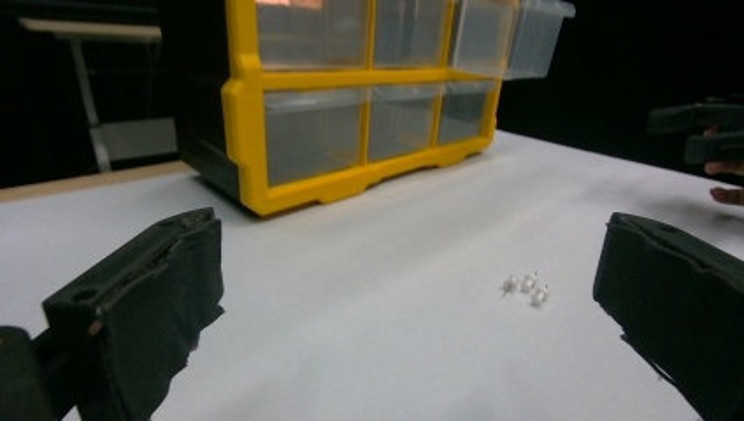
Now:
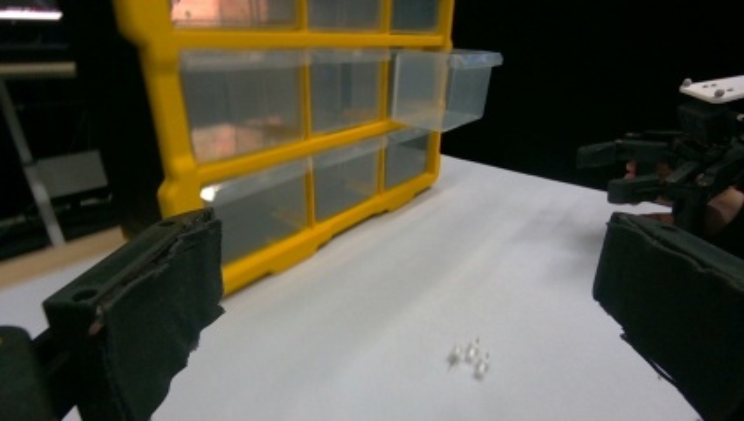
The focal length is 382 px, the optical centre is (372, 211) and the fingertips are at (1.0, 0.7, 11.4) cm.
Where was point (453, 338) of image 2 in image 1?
[507, 271]
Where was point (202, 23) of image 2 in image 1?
out of view
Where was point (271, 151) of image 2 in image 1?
[332, 73]
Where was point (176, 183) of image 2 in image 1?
[241, 80]
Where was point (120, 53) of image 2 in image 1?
out of view
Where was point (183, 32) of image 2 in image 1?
out of view
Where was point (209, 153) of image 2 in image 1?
[274, 60]
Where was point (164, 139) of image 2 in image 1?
[233, 32]
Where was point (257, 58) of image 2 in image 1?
out of view
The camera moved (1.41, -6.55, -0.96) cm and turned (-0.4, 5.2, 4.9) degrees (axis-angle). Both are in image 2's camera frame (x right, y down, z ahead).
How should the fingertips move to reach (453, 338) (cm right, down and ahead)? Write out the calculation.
In image 1: (507, 271)
Lens distortion: small
Without the rotation = (507, 271) rotated by (0.4, -5.2, -4.9) degrees = (473, 257)
Parallax in y = 257 - 338 = -81 px
Pixels from centre = 257 - 211 = 46 px
Depth = (focal length * move down - pixels from centre * move ahead) / parallax = (382 * (-6.55) - 46 * (-0.96)) / (-81) = (-2502.1 - (-44.16)) / (-81) = -2457.94 / (-81) = 30.3 cm
Right of the camera = (x - centre x) * depth / focal length = (453 - 372) * 30.3 / 382 = 6.4 cm
Down from the camera = (y - centre y) * depth / focal length = (338 - 211) * 30.3 / 382 = 10.1 cm
Offset = (right, down, depth) - fingertips = (6.4, 10.1, 30.3) - (1.0, 0.7, 11.4) = (5.4, 9.4, 18.9) cm
Is that point where the fingertips would close? no
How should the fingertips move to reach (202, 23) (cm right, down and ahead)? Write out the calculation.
In image 1: out of view, so can't triangulate
Depth by eye: about 28.0 cm
Right of the camera: about -12.6 cm
Down from the camera: about -13.9 cm
Offset = (right, down, depth) - fingertips = (-12.6, -13.9, 28.0) - (1.0, 0.7, 11.4) = (-13.6, -14.6, 16.6) cm
Is that point where the fingertips would close? no
